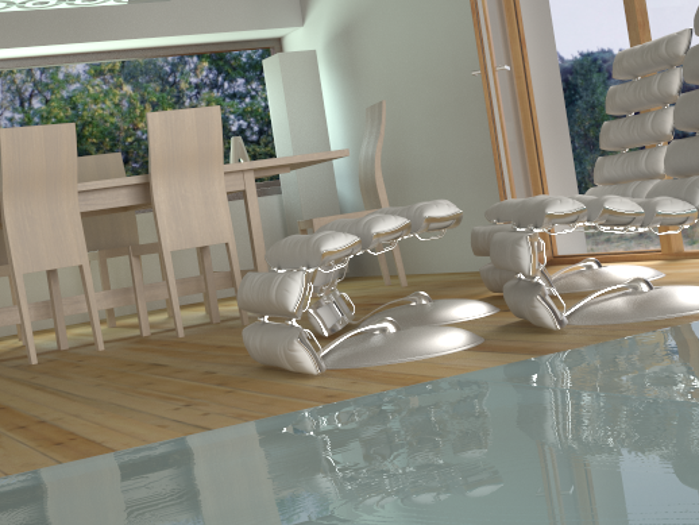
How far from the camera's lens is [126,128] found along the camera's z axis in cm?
819

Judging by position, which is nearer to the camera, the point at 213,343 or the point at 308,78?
the point at 213,343

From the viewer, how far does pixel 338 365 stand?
3.47 m

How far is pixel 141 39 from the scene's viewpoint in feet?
25.8

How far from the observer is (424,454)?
2.13 metres

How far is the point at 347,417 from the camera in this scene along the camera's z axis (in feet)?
8.58

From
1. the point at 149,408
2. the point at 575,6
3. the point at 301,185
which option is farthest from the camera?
the point at 575,6

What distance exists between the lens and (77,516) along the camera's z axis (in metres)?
2.02

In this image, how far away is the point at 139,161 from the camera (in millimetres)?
8225

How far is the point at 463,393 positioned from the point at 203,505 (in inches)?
35.4

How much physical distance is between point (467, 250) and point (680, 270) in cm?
204

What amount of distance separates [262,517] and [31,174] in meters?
3.60

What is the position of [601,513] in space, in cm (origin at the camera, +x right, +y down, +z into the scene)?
(33, 33, 160)

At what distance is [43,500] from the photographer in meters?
2.20

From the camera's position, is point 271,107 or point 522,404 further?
point 271,107

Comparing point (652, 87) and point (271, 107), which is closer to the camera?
point (652, 87)

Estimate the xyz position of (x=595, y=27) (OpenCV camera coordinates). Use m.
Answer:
(4.11, -3.93, 20.04)

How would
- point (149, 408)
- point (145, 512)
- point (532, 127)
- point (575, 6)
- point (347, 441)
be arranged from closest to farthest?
1. point (145, 512)
2. point (347, 441)
3. point (149, 408)
4. point (532, 127)
5. point (575, 6)

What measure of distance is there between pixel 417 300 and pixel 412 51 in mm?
2997

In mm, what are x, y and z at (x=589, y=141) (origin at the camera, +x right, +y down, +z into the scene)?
(3977, -2026, 20025)

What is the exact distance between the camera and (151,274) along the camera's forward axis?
25.6 ft

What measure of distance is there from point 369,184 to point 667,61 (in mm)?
2105

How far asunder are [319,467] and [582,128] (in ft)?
60.6
